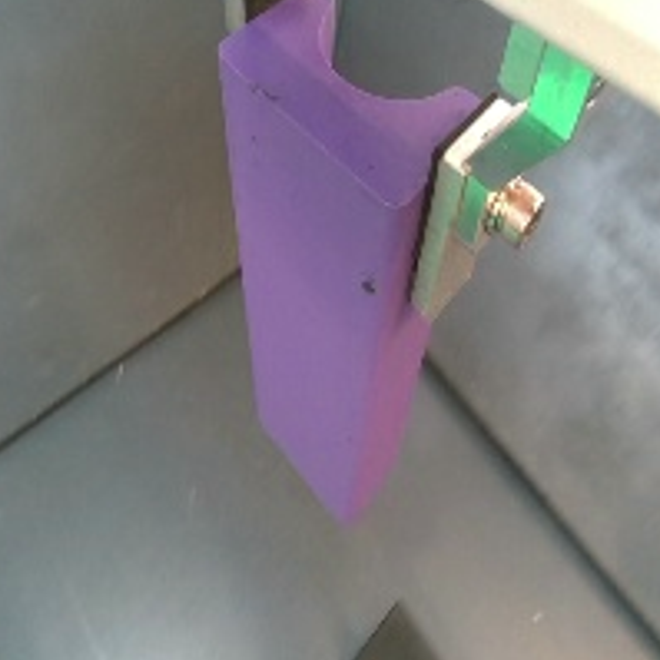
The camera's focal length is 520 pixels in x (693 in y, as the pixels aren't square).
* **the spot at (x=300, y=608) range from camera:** 30.6 cm
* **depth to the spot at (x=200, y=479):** 33.0 cm
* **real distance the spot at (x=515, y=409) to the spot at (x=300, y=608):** 17.1 cm
